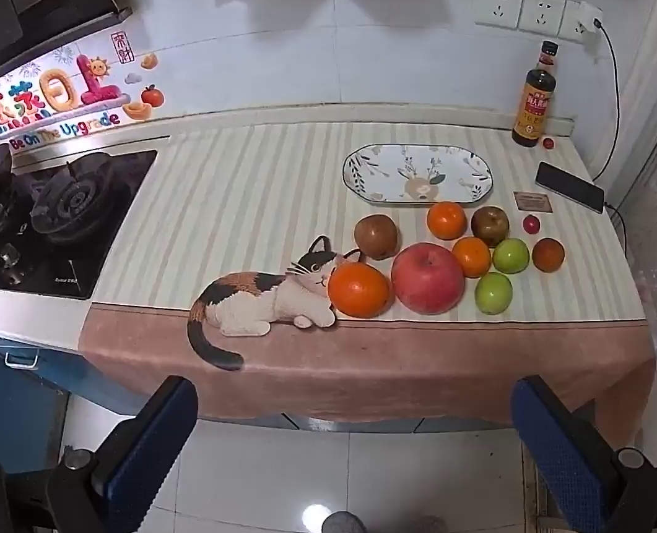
Give me the depth of the wall sticker at pixel (60, 106). Measure in centimeters. Tell me briefly. I'd say 75.3 cm.
Would you say the spot at pixel (375, 205) sits under 130 cm away from the camera? (yes/no) Yes.
Is it the spot at pixel (46, 153) or the spot at pixel (476, 76) that's farther from the camera? Tell me briefly. Looks like the spot at pixel (46, 153).
Which one is closer to the lens, the spot at pixel (217, 175) or the spot at pixel (282, 34), in this image? Tell me briefly. The spot at pixel (282, 34) is nearer.
Which sits further from the lens, the spot at pixel (613, 123) or the spot at pixel (73, 396)? Tell me briefly. The spot at pixel (73, 396) is the farther one.
What is the true 3D distance from the wall sticker at pixel (60, 106) to the spot at pixel (476, 76), in centimeters? Tell me briefly. My estimate is 101.5 cm.
How far are the spot at pixel (73, 396) and the spot at pixel (217, 175) from each other, in centimeters? Tell me briefly. Somewhere around 122.8 cm.
